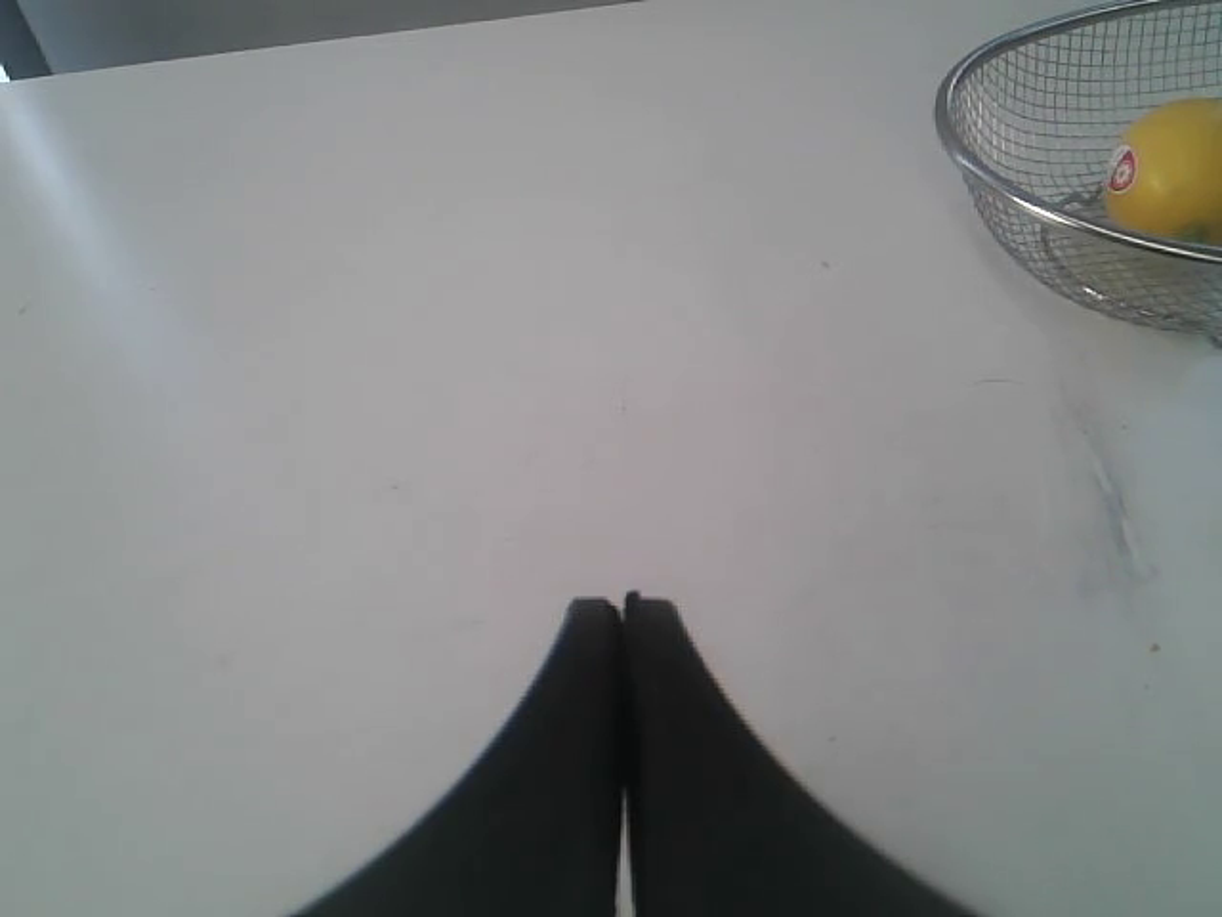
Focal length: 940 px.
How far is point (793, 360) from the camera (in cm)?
36.3
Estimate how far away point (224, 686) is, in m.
0.27
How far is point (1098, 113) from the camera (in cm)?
42.8
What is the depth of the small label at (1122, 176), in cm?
35.2
